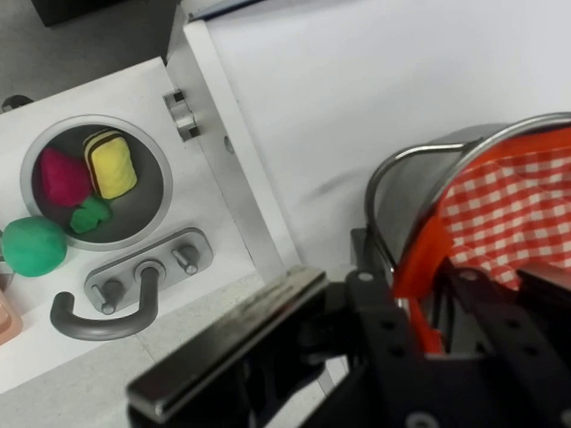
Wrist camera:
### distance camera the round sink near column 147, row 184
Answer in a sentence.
The camera sees the round sink near column 147, row 184 at a depth of 58.0 cm.

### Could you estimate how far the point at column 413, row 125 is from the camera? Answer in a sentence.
The camera is separated from the point at column 413, row 125 by 20.1 cm.

